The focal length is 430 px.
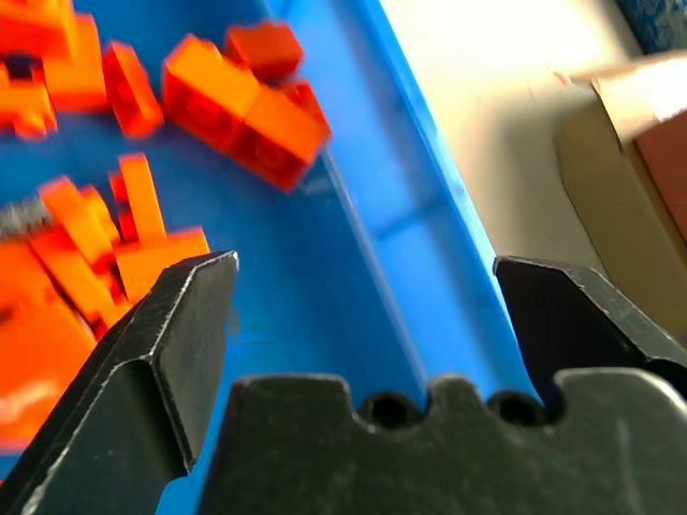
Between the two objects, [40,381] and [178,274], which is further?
[40,381]

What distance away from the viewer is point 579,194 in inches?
9.42

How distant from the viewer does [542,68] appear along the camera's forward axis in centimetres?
28.7

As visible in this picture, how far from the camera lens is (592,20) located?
0.331 m

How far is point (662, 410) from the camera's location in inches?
1.90

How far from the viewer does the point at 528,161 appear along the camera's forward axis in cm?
25.2

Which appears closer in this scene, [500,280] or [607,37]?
[500,280]

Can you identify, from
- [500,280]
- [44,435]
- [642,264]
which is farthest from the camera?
[642,264]

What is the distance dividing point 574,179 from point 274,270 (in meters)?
0.182

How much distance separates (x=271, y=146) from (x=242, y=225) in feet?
0.110

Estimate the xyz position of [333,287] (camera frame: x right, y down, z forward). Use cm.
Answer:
(-0.2, 1.2, 17.6)

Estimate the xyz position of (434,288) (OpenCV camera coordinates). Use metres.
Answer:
(0.036, 0.012, 0.160)

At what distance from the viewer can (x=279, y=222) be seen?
0.177m

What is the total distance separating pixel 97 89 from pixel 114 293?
0.248ft

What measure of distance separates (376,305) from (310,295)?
0.094ft

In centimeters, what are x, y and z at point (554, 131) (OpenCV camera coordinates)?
(13.8, -8.0, 26.8)

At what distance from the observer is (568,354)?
0.075m

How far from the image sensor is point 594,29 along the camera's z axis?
1.078 feet

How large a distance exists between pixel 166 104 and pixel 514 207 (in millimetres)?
184

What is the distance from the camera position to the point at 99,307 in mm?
129

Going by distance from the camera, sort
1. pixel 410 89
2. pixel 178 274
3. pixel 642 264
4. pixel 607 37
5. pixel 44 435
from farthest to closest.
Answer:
pixel 607 37 > pixel 642 264 > pixel 410 89 > pixel 178 274 > pixel 44 435

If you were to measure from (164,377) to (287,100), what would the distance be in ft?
0.433

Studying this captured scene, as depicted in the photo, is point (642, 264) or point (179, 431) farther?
point (642, 264)
